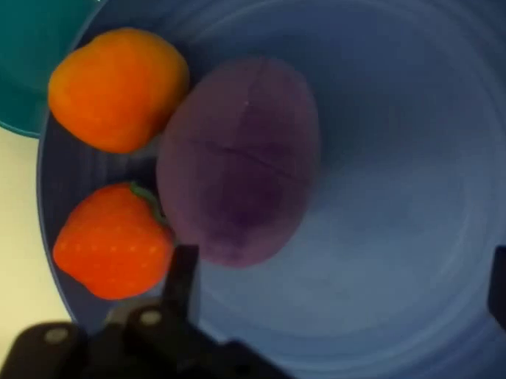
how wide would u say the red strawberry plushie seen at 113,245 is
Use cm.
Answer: Roughly 5.0 centimeters
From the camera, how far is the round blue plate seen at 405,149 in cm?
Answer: Roughly 25.6 centimeters
